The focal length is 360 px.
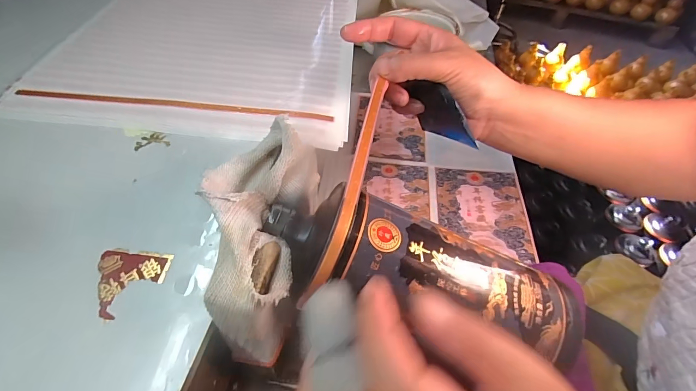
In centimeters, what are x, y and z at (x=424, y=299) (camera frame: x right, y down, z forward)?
(3.4, 4.6, 15.8)

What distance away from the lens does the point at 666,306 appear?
239 millimetres

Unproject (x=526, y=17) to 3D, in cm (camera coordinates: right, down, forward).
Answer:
(96.4, -96.4, 193.3)

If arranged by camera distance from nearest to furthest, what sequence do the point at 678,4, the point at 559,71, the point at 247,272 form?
the point at 247,272 < the point at 559,71 < the point at 678,4

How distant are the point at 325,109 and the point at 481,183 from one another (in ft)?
0.934

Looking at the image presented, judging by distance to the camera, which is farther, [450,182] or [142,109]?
[450,182]

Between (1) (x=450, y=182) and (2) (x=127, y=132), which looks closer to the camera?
(2) (x=127, y=132)

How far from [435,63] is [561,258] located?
0.698 metres

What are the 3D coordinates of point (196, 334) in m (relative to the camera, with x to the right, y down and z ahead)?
(-0.076, 0.070, 0.181)

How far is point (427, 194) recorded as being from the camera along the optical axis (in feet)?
1.359

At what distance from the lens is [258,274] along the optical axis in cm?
18.2

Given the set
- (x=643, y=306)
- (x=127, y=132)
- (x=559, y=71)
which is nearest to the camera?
(x=127, y=132)

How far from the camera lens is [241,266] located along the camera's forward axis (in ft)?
0.594

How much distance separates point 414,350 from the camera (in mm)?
136

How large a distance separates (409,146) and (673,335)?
1.030 feet

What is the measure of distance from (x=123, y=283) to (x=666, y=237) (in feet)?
3.379

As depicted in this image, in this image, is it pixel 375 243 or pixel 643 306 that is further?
pixel 643 306

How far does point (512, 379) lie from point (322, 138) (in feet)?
0.664

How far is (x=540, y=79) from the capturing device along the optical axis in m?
1.306

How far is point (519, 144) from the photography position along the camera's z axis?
317 mm

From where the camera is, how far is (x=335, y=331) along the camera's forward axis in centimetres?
14.6

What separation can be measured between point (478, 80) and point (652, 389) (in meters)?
0.249

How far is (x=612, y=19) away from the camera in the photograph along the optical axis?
1.856 metres
